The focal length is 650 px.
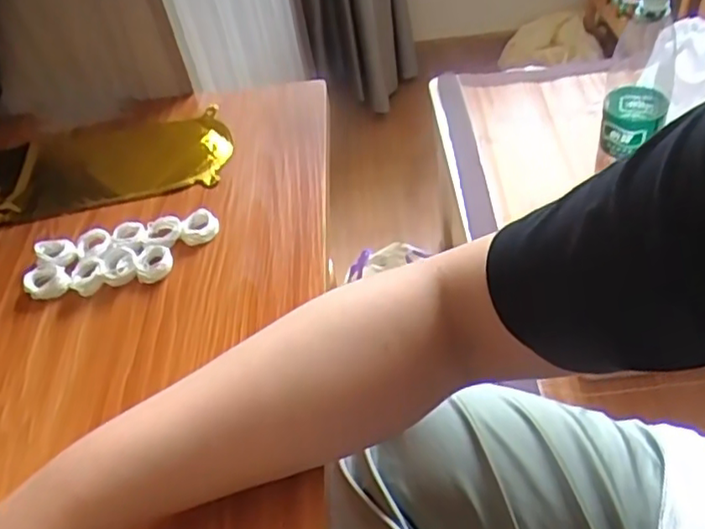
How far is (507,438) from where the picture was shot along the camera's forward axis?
0.510 meters

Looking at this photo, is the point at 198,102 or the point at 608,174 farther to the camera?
the point at 198,102

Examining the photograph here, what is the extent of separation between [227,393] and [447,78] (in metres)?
0.949

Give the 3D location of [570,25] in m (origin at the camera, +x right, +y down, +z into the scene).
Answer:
(0.575, -0.630, 1.682)

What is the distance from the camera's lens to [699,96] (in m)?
0.895

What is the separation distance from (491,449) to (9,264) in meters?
0.400

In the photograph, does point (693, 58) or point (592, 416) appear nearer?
point (592, 416)

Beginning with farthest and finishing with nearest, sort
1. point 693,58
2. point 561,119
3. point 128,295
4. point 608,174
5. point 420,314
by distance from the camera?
point 561,119, point 693,58, point 128,295, point 420,314, point 608,174

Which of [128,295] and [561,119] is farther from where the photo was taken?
[561,119]

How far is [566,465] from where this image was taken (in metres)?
0.495

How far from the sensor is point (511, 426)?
51.6cm

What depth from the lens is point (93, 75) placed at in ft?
2.234

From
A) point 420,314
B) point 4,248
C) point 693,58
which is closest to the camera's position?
point 420,314

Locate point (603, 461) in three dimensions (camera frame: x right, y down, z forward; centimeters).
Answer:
(19.8, 15.6, 50.2)

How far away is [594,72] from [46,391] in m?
1.102

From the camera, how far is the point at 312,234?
1.713 ft

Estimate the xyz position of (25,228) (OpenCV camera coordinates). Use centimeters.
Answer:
(-27.1, -3.0, 55.6)

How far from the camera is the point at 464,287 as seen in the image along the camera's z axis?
37.2 cm

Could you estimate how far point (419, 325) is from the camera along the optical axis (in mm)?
368

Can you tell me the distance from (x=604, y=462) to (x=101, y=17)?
23.96 inches

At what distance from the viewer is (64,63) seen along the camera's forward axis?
2.205 feet

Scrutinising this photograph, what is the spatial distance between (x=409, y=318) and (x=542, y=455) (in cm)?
21.8

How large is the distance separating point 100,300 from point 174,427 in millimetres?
190
